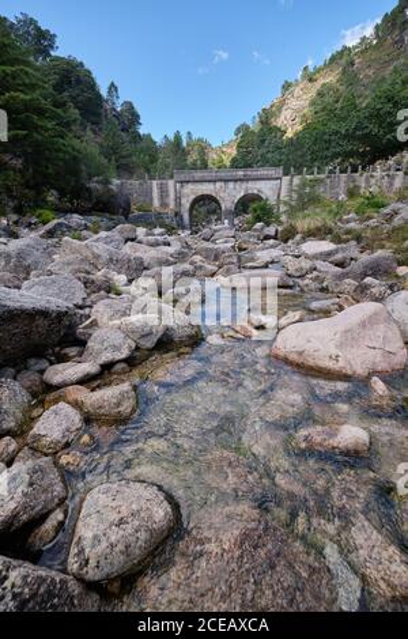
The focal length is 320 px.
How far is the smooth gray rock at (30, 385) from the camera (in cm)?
298.4
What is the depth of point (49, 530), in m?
1.704
